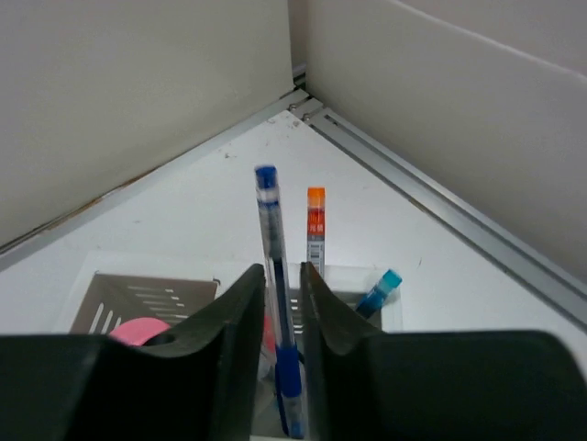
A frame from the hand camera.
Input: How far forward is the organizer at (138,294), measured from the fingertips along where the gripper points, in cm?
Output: 2.8 cm
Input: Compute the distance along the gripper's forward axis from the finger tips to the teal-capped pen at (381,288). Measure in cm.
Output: 1.3 cm
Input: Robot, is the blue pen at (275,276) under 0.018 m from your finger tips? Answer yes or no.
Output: Yes
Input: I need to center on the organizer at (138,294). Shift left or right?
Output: Left
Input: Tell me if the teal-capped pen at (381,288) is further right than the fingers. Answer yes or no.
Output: Yes
